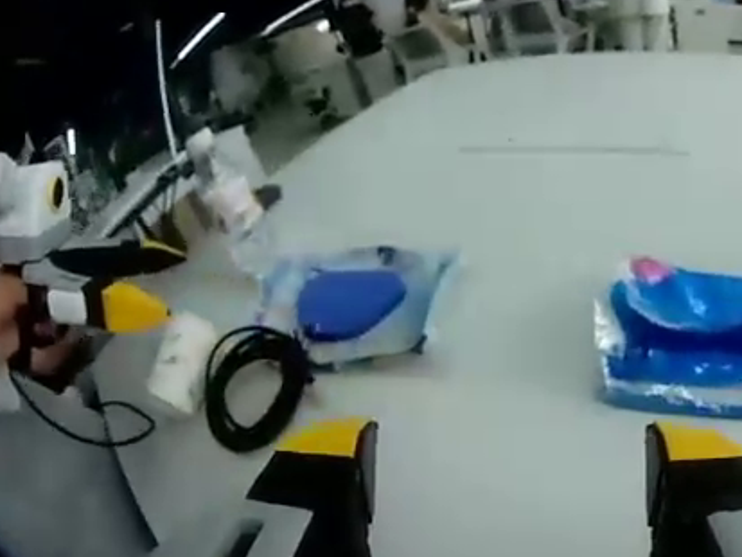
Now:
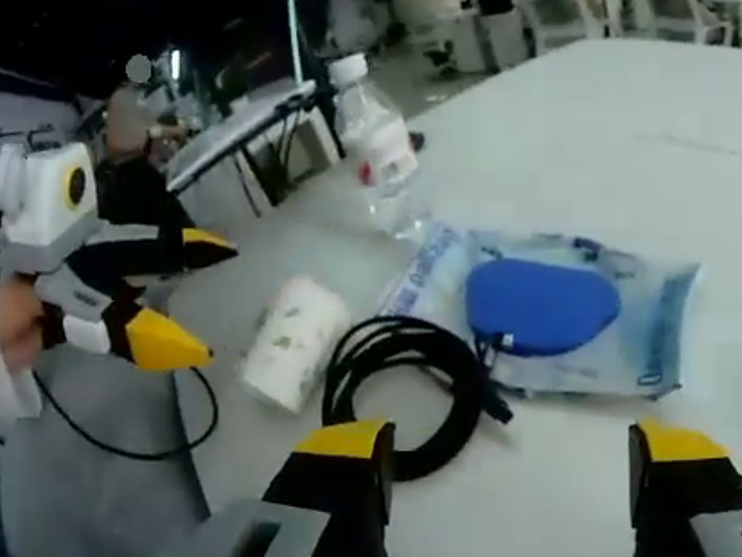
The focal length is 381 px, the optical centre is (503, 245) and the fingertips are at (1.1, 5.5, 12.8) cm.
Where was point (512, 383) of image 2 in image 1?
[323, 360]
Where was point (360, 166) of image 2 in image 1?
[217, 219]
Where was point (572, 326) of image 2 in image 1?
[366, 312]
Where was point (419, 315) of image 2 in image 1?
[264, 324]
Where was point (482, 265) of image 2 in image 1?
[310, 281]
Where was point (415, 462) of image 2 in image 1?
[259, 429]
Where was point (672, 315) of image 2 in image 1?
[435, 288]
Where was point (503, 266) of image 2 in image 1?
[324, 279]
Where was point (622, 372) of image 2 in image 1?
[397, 338]
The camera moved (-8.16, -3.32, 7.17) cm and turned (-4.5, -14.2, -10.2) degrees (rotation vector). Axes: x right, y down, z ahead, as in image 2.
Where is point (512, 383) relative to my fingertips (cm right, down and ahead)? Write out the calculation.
In image 1: (323, 360)
Lens distortion: too large to triangulate
Estimated depth ≈ 20.3 cm
Right of the camera ≈ 0.5 cm
Down from the camera ≈ 7.7 cm
From the fingertips = (right, down, depth) - fingertips = (0.5, 7.7, 20.3) - (1.1, 5.5, 12.8) = (-0.6, 2.2, 7.5) cm
Would the fingertips close on that exact spot? no
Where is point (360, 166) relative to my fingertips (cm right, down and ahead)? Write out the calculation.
In image 1: (217, 219)
Lens distortion: too large to triangulate
Estimated depth ≈ 30.6 cm
Right of the camera ≈ -12.3 cm
Down from the camera ≈ -6.9 cm
From the fingertips = (right, down, depth) - fingertips = (-12.3, -6.9, 30.6) - (1.1, 5.5, 12.8) = (-13.4, -12.4, 17.8) cm
Would the fingertips close on that exact spot? no
